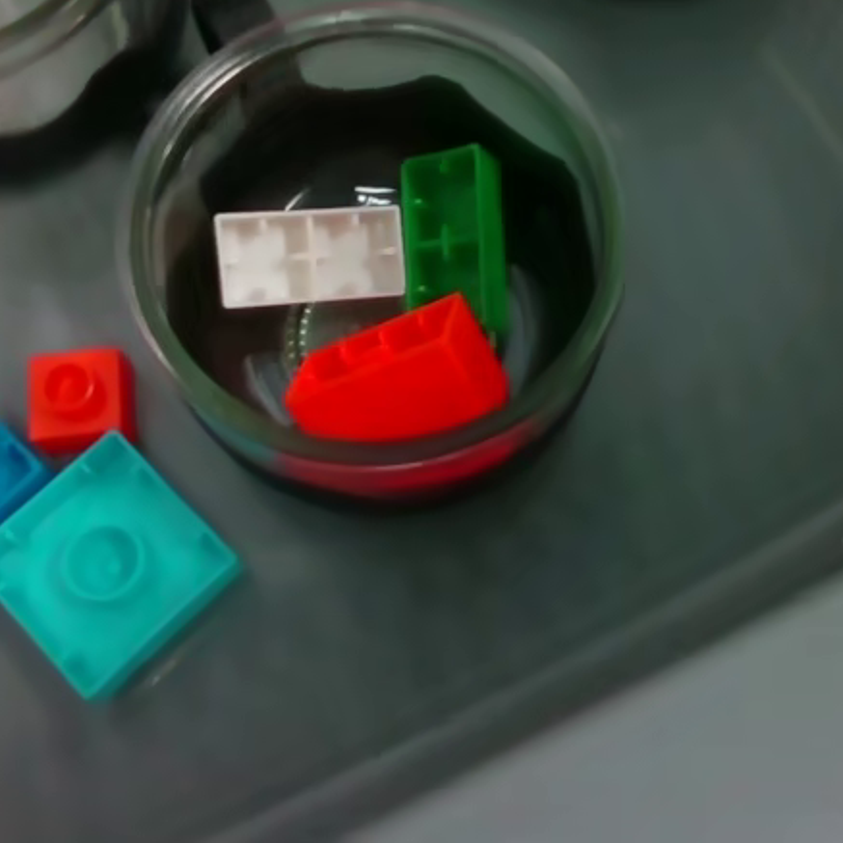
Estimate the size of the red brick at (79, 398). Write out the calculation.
Actual span ≈ 1.7 cm
Edge pixels: (77, 350), (83, 448)
Span in pixels = √((83 − 77)² + (448 − 350)²) = 98 px
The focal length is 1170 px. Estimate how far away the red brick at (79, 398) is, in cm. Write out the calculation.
Depth = focal length × actual span / span in pixels = 1170 × 1.7 / 98 = 20.3 cm
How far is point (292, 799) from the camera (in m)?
0.191
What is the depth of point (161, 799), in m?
0.191
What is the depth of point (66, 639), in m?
0.191
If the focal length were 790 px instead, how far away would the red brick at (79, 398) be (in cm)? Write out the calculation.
Depth = focal length × actual span / span in pixels = 790 × 1.7 / 98 = 13.7 cm
